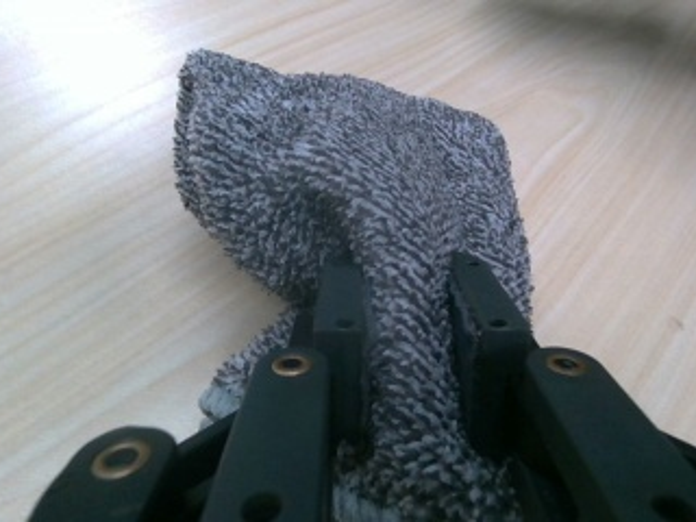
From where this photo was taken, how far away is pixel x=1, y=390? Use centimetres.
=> About 13.0 centimetres.
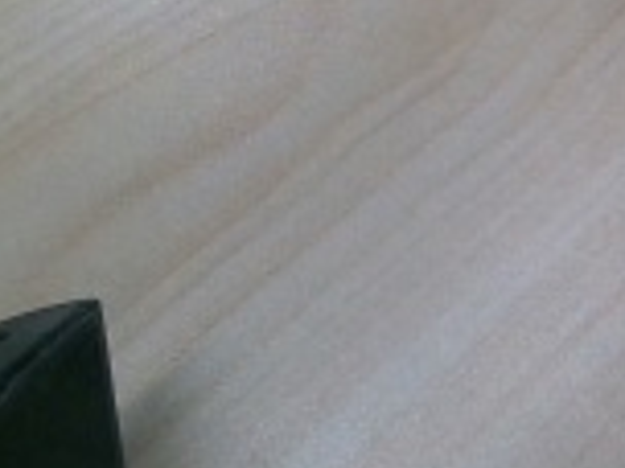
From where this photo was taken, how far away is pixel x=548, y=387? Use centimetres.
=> About 10.0 centimetres.
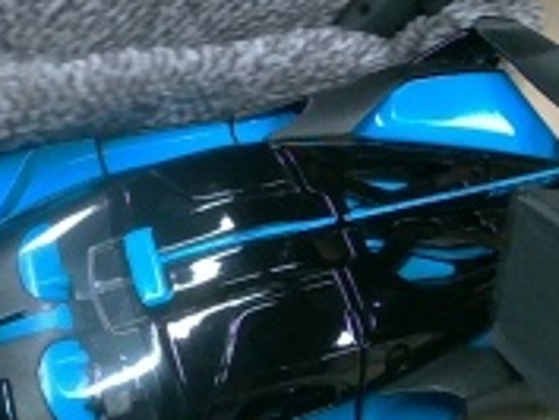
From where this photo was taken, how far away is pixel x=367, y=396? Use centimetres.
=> About 10.1 centimetres.
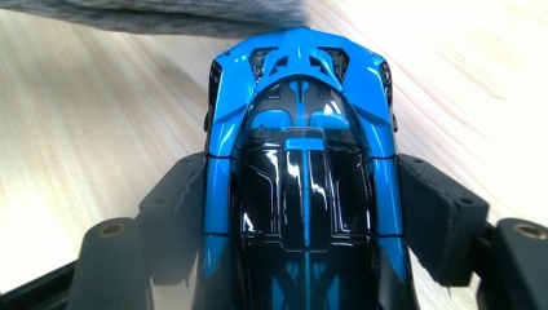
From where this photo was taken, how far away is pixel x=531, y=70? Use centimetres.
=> About 20.4 centimetres.
